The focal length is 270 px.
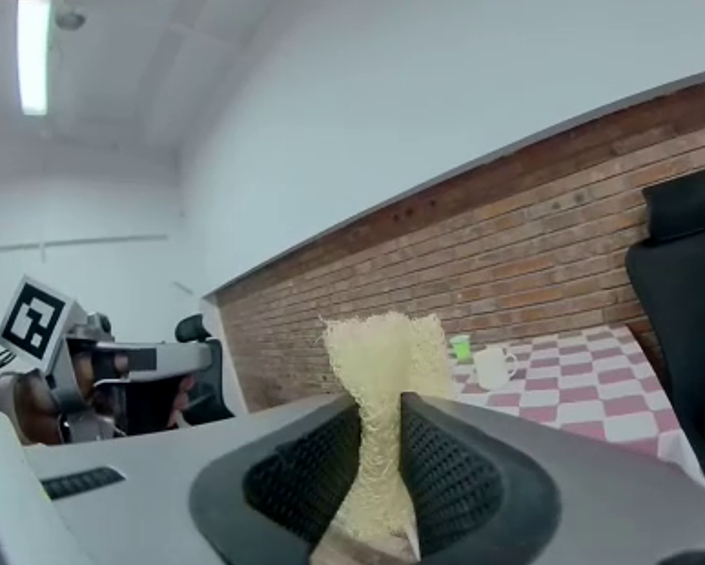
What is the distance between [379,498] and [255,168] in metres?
1.98

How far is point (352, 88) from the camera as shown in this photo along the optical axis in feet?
3.73

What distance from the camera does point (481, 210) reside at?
3.265ft

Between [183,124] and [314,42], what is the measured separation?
209.7cm

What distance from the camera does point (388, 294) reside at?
1.36 m

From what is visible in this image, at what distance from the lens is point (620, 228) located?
2.207 ft

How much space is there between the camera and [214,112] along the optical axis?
2153mm

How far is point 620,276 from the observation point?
69.5cm

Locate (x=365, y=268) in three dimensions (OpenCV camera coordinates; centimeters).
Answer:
(6.6, -7.0, 143.8)

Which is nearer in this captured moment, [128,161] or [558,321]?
[558,321]

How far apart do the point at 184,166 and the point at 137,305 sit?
157.8cm

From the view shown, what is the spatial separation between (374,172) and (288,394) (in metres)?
1.82

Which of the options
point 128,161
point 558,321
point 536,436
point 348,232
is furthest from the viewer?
point 128,161

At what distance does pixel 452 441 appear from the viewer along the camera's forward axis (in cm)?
7.1

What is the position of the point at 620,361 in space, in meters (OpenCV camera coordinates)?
(0.685, 0.222, 0.521)

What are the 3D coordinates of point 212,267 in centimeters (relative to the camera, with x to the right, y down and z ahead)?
(-130.3, -13.0, 244.9)

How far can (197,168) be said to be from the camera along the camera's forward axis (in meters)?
2.49

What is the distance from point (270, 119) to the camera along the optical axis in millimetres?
1583

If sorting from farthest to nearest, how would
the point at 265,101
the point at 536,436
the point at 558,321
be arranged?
the point at 265,101 → the point at 558,321 → the point at 536,436

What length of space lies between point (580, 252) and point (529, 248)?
0.607 feet

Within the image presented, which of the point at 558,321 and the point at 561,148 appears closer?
the point at 561,148

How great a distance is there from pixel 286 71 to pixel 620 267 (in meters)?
1.98

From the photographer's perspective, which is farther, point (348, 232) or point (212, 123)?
point (212, 123)
